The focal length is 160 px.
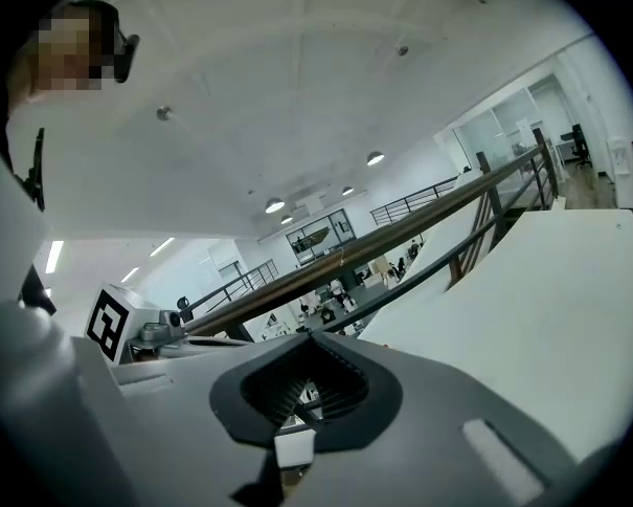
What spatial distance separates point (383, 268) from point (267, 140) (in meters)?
7.782

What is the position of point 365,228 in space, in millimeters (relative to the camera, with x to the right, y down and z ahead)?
(2708, -1359, 8425)

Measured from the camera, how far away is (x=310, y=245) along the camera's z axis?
26.853ft

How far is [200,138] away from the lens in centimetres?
176.3

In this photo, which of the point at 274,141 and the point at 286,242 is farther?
the point at 286,242

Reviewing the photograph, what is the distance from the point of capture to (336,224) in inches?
329.46

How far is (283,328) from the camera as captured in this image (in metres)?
5.775

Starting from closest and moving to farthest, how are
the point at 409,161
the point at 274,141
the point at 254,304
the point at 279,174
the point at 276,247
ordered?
the point at 254,304 → the point at 274,141 → the point at 279,174 → the point at 409,161 → the point at 276,247

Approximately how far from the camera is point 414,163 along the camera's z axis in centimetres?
453.5

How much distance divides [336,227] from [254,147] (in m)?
6.151

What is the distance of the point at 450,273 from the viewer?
2.263 m

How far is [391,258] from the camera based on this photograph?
317.13 inches

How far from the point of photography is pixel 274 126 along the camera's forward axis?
251.7 cm

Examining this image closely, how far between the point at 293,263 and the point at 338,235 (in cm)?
281.1

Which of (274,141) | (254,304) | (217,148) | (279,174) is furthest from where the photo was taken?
(279,174)

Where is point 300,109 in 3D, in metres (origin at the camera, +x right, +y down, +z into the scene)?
(-0.297, -2.815, 2.449)

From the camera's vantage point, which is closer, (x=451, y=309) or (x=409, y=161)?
(x=451, y=309)

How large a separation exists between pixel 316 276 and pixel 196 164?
3.079 meters

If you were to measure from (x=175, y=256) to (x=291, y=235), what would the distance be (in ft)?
17.377

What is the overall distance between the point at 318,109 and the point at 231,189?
2661 mm

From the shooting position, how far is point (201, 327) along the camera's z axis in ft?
1.511

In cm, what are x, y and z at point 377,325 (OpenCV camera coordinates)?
(92.7, 109.1, 219.5)

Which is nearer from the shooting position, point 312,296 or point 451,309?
point 451,309
